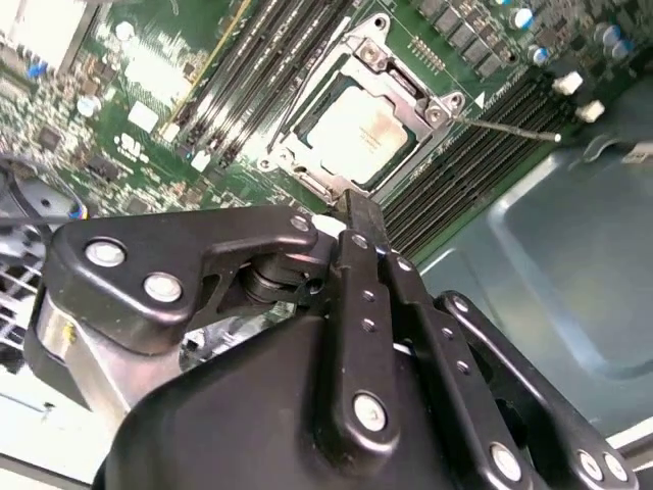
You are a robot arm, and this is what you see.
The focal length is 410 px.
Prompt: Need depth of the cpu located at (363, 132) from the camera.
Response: 214 millimetres

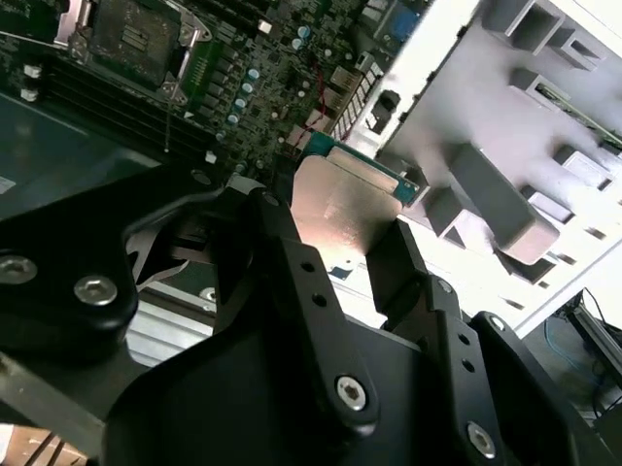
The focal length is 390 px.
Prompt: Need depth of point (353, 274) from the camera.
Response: 442 millimetres

